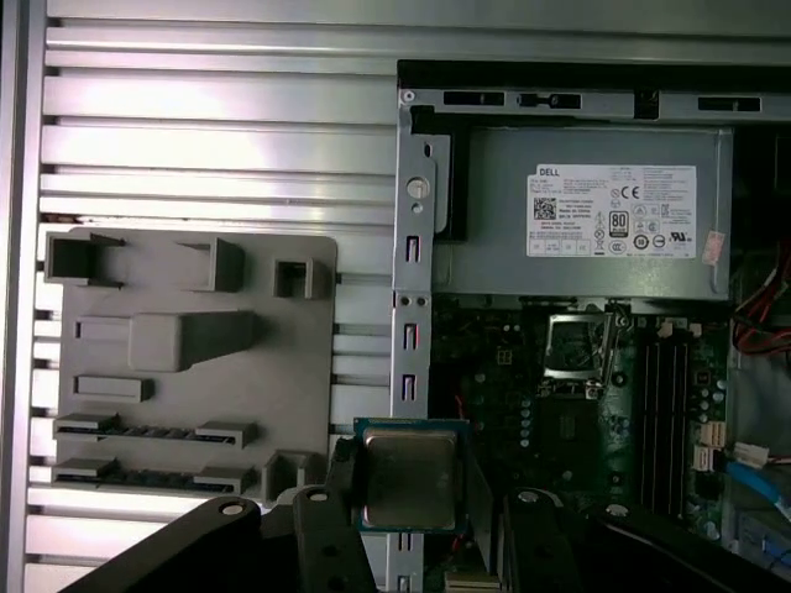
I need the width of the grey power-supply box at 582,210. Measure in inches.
Maybe 3.0 in.
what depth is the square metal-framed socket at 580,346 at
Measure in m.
Around 0.364 m.
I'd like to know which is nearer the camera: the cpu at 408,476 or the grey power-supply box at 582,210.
The nearer one is the cpu.
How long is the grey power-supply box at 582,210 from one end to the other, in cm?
It measures roughly 12.0 cm.
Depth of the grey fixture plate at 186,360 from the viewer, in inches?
Roughly 10.0 in.
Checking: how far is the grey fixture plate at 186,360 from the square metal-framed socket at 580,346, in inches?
I'd say 10.6 in.
